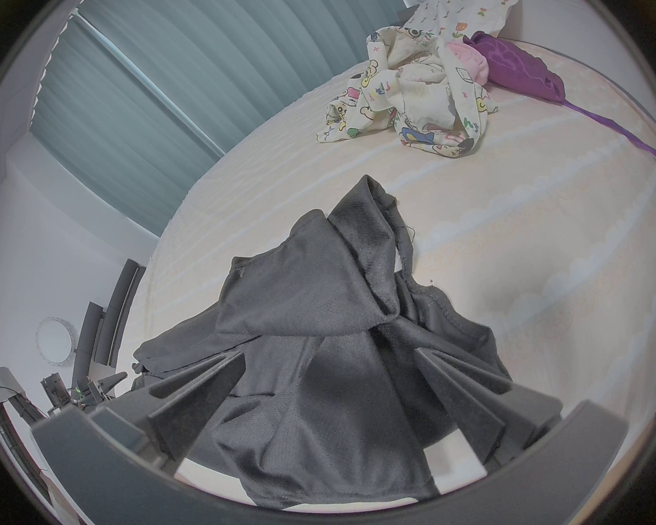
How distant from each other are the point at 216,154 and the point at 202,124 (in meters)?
0.285

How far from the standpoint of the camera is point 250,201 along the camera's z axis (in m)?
0.344

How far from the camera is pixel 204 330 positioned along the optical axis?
8.24 inches

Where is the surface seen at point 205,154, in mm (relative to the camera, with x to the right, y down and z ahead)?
(-1054, -931, 1270)

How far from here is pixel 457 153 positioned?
0.147 m

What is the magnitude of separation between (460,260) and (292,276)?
137 millimetres

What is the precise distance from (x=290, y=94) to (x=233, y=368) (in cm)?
159.6

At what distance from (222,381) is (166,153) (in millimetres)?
2045

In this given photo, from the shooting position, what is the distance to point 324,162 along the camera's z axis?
0.269 meters

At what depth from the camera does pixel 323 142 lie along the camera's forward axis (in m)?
0.311

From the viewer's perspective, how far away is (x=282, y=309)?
5.67 inches

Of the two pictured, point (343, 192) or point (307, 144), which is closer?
point (343, 192)

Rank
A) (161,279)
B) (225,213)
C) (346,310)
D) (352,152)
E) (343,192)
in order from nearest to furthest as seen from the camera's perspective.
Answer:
(346,310), (343,192), (352,152), (225,213), (161,279)

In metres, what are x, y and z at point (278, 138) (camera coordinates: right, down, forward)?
(-0.152, -0.388, 0.503)

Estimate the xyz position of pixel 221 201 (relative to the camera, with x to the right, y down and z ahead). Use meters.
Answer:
(-0.301, -0.173, 0.466)

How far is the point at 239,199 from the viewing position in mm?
386

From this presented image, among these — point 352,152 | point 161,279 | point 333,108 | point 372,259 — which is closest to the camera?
point 372,259

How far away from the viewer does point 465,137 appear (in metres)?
0.134

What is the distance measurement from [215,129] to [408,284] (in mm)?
1746

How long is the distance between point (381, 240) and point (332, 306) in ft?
0.201

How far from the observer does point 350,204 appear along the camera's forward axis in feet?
0.519

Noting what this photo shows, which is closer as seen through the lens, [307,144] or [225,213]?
[307,144]

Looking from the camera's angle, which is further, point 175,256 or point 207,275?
point 175,256
